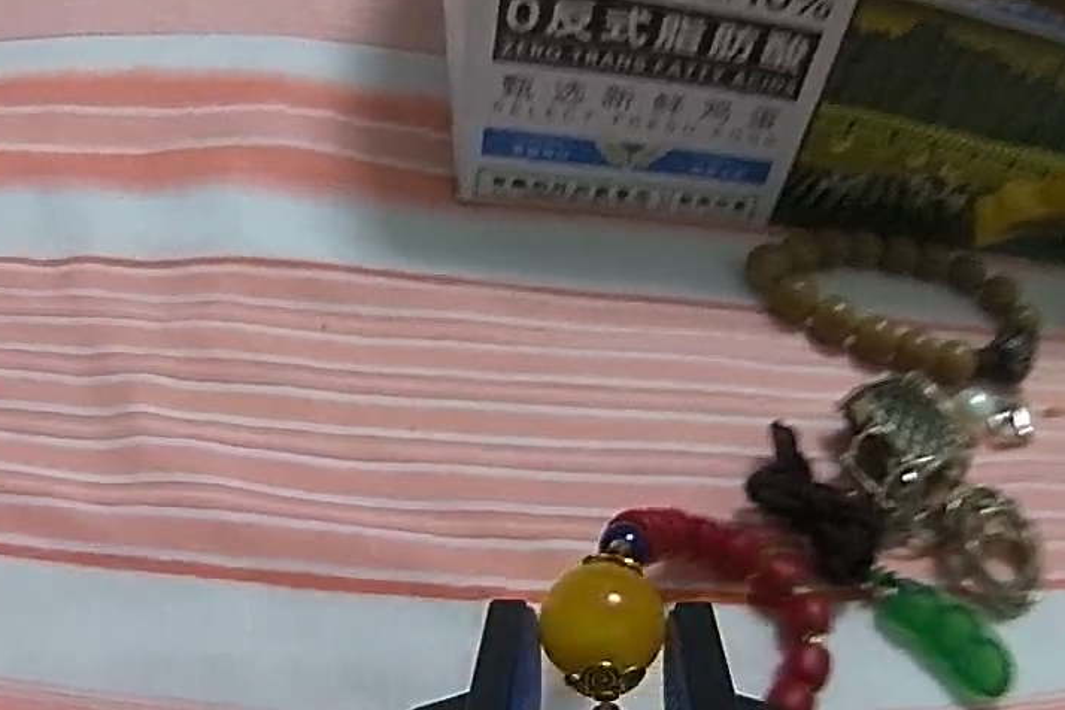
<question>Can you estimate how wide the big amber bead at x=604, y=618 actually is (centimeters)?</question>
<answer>That'd be about 1.6 cm.</answer>
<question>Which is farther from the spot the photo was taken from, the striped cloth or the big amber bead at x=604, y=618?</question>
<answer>It would be the striped cloth.</answer>
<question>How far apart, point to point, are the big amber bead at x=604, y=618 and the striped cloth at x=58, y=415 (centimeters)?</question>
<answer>approx 13.1 cm</answer>
